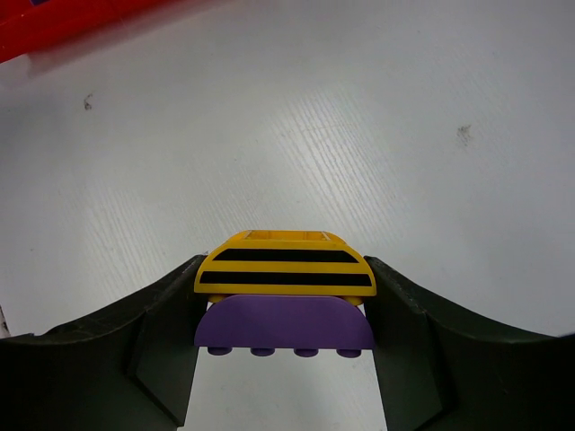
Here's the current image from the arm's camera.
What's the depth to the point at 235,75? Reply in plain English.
The camera is 340 mm from the point at 235,75.

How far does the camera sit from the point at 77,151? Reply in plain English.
I'd estimate 332 mm.

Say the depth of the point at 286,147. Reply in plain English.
The depth is 324 mm.

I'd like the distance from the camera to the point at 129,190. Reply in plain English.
It's roughly 322 mm from the lens.

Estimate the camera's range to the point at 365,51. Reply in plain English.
Somewhere near 340 mm.

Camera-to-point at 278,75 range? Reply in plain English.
I'd estimate 339 mm.

